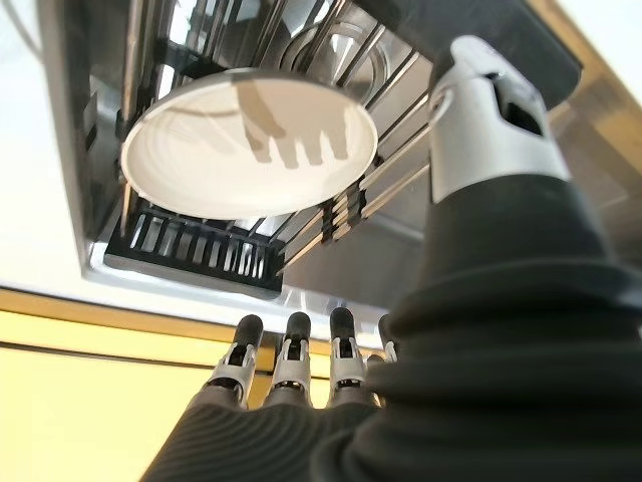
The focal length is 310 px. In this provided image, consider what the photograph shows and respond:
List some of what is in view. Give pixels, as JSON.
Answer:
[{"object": "plate", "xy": [191, 151]}]

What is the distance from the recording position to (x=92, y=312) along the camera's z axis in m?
0.427

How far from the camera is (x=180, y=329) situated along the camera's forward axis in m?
0.477
